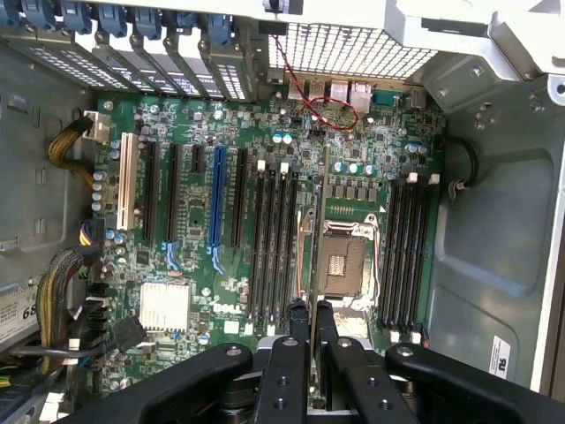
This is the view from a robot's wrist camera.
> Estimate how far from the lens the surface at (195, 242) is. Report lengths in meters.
The depth is 0.33 meters.
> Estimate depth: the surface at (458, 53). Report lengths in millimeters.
189 millimeters from the camera.
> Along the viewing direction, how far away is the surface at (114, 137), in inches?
Its depth is about 12 inches.
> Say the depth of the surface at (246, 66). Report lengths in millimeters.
Depth: 228 millimeters.
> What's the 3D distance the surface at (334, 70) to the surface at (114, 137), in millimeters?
Looks like 204 millimeters.
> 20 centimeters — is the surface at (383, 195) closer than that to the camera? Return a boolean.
False
